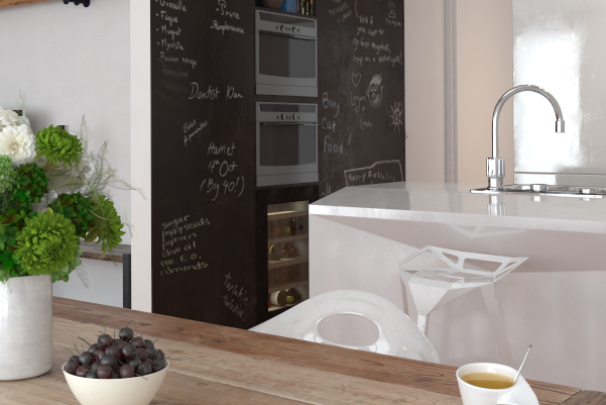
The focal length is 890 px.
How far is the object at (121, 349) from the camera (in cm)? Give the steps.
Endpoints: (64, 364), (167, 364)
Actual size: about 14.2 cm
Size in pixels = 167 - 64 = 103 px
Distance = focal length * actual size / size in pixels = 890 * 14.2 / 103 = 122.7 cm
